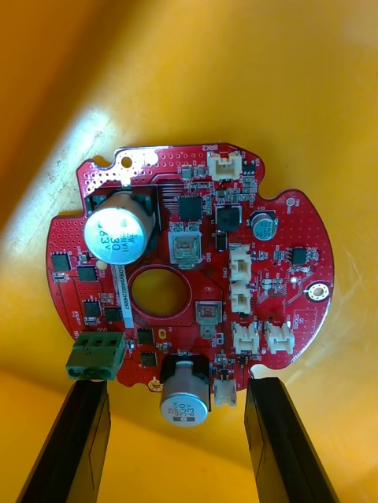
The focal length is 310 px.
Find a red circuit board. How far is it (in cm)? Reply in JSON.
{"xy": [295, 221], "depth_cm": 8.8}
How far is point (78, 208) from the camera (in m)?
0.096
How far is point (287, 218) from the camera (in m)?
0.087
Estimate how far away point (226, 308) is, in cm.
10.1
